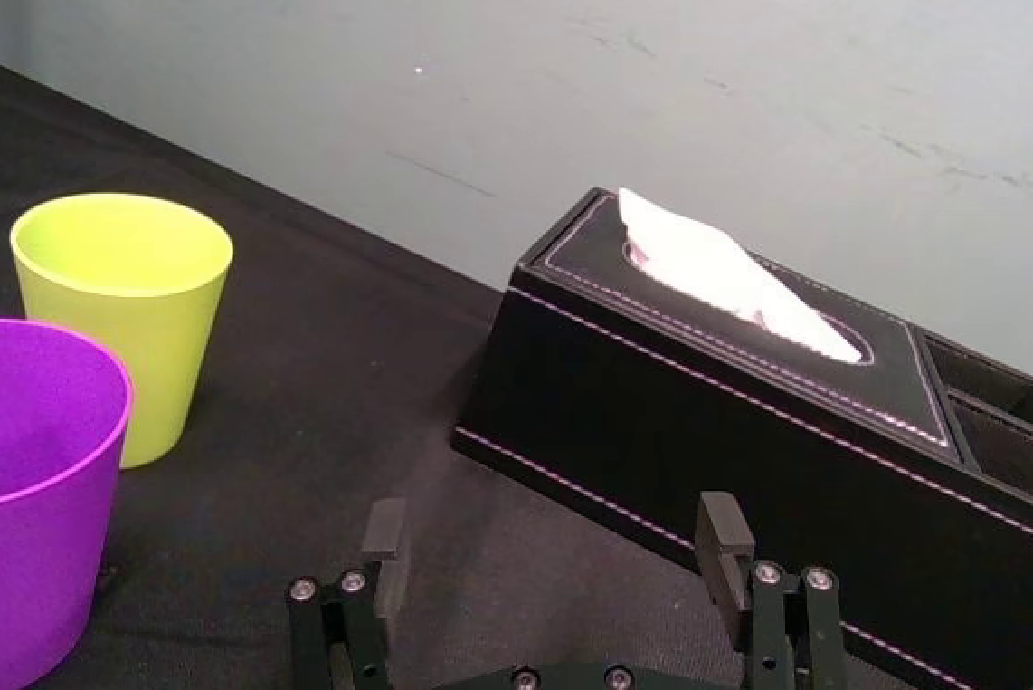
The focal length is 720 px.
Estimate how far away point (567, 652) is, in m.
0.246
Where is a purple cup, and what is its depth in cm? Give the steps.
Pixel: (24, 399)
Edge pixels: (27, 321), (27, 685)
Size in the image = 685 - 321 = 364 px
Real size ≈ 9.4 cm
Depth = focal length · real size / size in the image = 720 · 9.4 / 364 = 18.6 cm
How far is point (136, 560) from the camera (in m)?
0.225
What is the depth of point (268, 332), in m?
0.344
